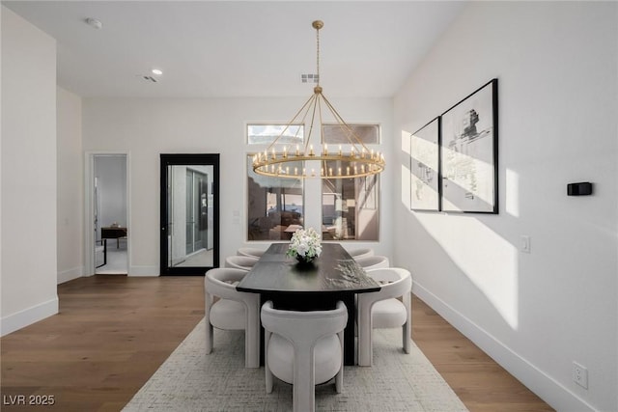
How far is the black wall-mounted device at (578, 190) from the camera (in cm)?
162.6
